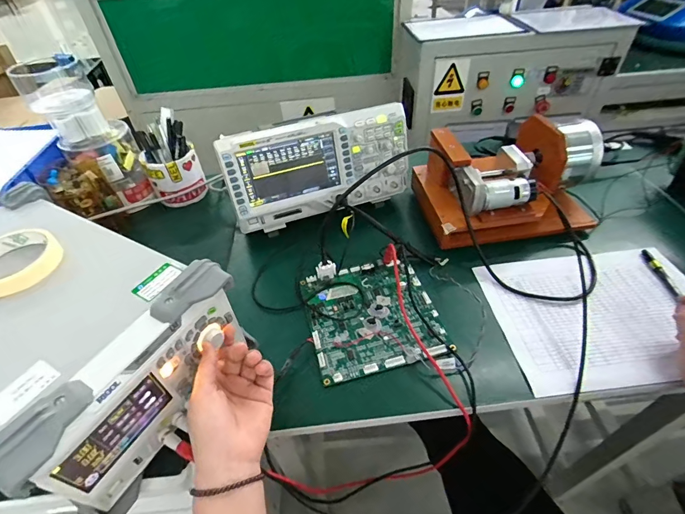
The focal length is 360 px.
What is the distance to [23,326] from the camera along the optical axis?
0.376 meters

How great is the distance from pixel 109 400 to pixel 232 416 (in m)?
0.106

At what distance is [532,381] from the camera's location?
43.4cm

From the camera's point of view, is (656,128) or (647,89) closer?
(647,89)

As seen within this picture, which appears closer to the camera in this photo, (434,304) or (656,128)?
(434,304)

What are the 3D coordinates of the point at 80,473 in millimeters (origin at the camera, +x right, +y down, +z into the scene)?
(-230, 190, 318)

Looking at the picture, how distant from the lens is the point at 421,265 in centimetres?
58.6

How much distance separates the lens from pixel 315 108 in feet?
4.784

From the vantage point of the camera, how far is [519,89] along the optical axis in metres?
1.091

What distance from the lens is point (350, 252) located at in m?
0.602

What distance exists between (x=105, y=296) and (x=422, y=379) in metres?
0.382

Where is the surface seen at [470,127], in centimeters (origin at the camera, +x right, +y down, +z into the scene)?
(42.4, -42.6, 119.2)

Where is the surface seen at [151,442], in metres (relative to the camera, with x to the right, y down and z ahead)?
(-0.201, 0.195, 0.380)

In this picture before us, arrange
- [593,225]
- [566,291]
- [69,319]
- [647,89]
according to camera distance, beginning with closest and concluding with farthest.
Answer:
[69,319]
[566,291]
[593,225]
[647,89]

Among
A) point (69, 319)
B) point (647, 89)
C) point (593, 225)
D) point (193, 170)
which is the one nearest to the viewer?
point (69, 319)

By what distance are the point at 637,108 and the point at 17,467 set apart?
182.5 cm

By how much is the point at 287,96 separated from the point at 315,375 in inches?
52.05

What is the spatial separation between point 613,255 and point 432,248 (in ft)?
0.892

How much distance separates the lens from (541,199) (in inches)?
21.92

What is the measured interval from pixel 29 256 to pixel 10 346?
11.9 cm

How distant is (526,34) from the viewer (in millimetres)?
1008

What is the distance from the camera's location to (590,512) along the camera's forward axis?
0.996 m

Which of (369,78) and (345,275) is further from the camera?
(369,78)
